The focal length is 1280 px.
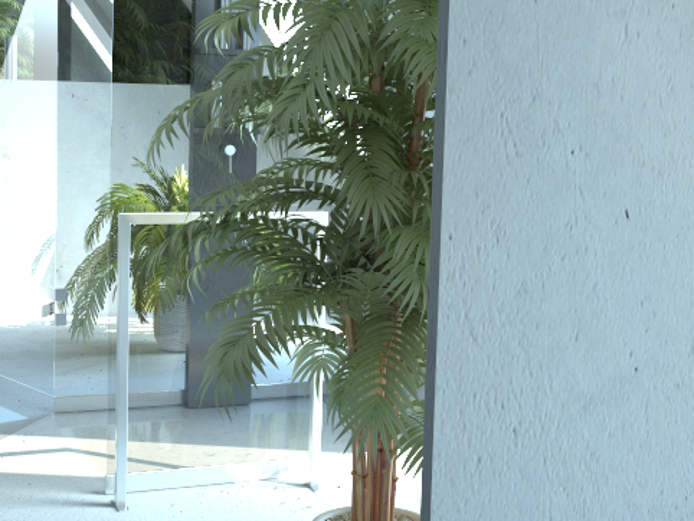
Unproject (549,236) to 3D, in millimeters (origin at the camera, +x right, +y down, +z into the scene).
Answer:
(277, -33, 1739)

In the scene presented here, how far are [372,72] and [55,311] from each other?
0.49 metres

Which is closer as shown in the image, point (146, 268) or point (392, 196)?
point (146, 268)

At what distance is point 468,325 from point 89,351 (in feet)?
1.64

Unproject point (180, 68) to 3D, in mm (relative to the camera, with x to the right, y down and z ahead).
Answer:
(-200, -232, 1540)

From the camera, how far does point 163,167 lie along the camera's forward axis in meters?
1.55

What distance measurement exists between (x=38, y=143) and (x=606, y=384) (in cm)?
85

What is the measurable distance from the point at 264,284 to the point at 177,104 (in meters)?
0.25

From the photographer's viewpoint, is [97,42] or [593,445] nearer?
[97,42]

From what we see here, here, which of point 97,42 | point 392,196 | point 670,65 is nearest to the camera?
point 97,42

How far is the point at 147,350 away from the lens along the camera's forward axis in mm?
1574

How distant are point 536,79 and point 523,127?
7 cm

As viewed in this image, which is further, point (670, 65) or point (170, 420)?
point (670, 65)

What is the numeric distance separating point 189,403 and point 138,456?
88 mm

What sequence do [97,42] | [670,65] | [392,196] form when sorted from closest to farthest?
[97,42], [392,196], [670,65]

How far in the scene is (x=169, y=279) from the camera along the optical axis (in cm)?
157

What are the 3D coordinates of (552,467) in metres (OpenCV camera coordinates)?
(0.29, 0.29, 1.79)

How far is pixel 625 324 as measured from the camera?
5.92ft

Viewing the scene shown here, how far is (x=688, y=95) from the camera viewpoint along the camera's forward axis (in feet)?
5.87

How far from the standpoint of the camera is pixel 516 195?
1712 millimetres

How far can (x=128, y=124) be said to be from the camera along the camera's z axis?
153cm

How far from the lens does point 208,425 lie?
5.30 feet

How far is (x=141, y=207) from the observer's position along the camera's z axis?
155 centimetres
